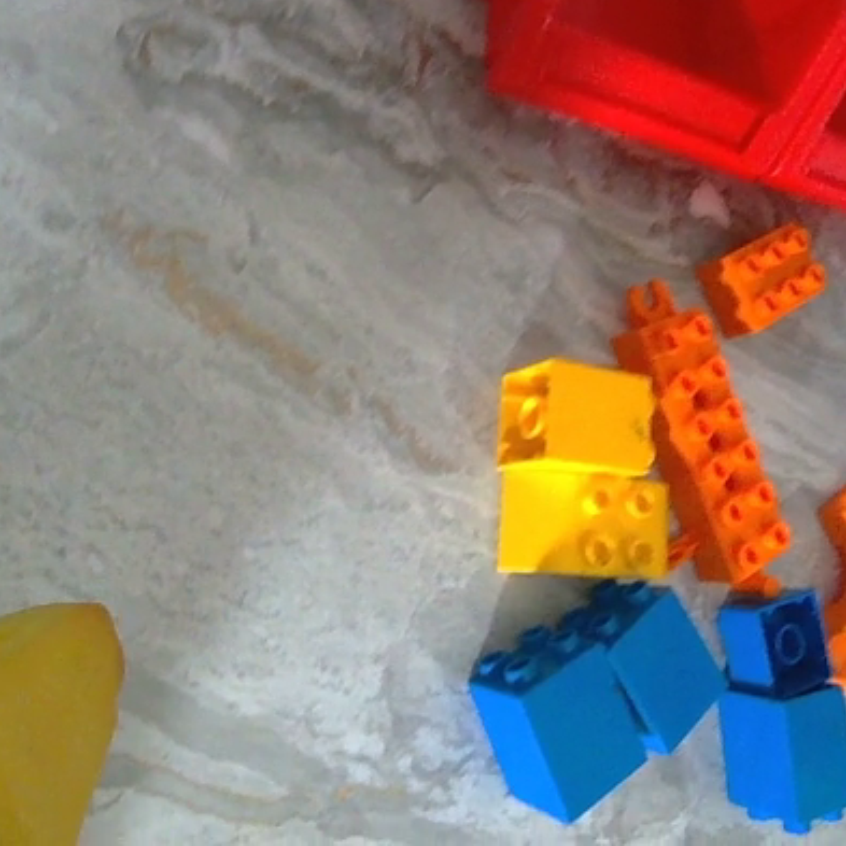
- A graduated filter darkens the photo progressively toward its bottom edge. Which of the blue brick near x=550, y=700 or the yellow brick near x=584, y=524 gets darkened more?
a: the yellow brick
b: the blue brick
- b: the blue brick
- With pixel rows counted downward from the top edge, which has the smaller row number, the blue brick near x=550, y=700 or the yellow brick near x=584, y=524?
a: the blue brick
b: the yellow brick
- b: the yellow brick
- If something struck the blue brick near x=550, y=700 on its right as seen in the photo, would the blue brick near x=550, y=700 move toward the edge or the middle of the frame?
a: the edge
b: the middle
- b: the middle
